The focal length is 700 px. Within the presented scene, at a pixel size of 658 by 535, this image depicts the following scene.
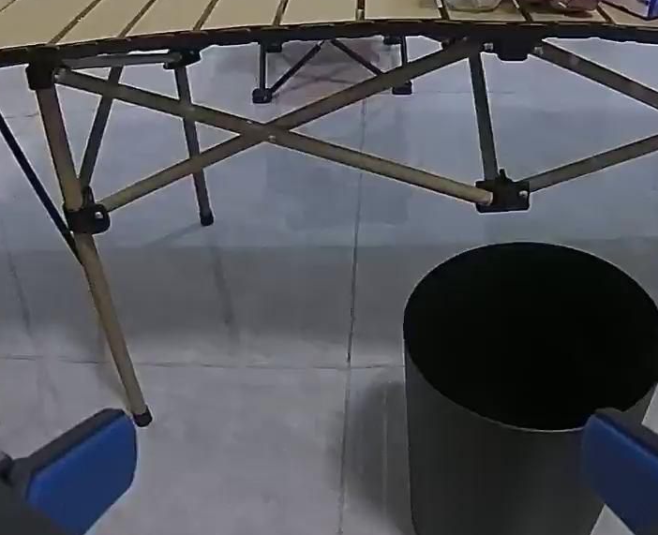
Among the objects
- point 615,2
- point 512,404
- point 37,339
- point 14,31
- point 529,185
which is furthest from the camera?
point 37,339

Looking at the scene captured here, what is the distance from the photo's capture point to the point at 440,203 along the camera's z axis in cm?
117.2

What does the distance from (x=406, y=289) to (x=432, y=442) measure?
0.480 meters

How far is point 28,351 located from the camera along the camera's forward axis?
96.0cm

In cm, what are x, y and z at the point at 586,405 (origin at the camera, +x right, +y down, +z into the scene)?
(26.3, 14.4, 68.0)

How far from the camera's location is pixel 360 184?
1240 mm

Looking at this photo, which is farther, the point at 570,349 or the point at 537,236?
the point at 537,236

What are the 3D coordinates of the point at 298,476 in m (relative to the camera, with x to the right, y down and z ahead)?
(-0.036, 0.237, 0.775)

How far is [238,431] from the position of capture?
0.831 meters

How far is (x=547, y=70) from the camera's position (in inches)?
62.67

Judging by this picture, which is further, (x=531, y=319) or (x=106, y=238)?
(x=106, y=238)

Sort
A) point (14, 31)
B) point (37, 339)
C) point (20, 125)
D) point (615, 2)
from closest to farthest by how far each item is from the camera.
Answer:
point (615, 2)
point (14, 31)
point (37, 339)
point (20, 125)

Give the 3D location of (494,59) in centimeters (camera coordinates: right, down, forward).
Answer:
(40.7, -51.5, 165.3)

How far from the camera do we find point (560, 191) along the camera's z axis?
1181mm

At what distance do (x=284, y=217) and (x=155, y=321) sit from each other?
0.301 metres

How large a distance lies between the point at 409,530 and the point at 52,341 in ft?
1.919

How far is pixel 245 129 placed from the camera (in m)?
0.589

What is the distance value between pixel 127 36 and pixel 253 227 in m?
0.675

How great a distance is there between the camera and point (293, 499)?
75.0 centimetres

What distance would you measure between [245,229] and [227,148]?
1.793 feet

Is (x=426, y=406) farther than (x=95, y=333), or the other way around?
(x=95, y=333)

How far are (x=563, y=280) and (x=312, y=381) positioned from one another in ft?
1.230

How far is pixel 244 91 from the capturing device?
1581mm
